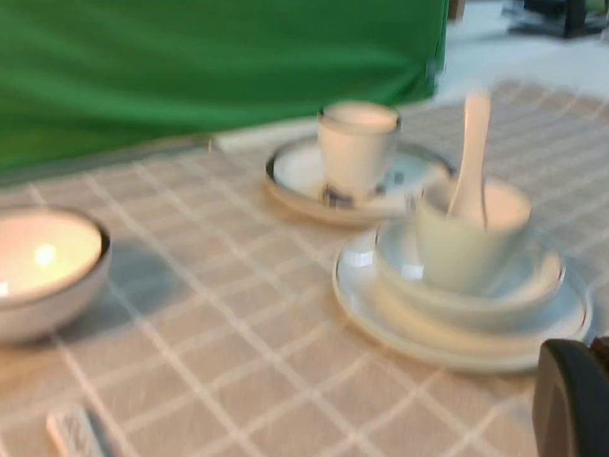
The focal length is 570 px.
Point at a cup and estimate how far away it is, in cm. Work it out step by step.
Pixel: (467, 251)
Opposite edges: (416, 237), (525, 237)
Apparent span = 525 - 416 = 109 px
Physical span: about 6.9 cm
Distance from the camera = focal length * physical span / apparent span = 570 * 6.9 / 109 = 36.1 cm
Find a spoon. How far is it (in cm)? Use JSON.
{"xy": [467, 207], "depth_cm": 38.3}
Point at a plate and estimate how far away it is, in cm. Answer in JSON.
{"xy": [295, 181], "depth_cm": 55.7}
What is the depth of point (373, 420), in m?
0.317
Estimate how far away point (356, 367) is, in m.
0.353
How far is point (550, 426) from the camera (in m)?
0.107
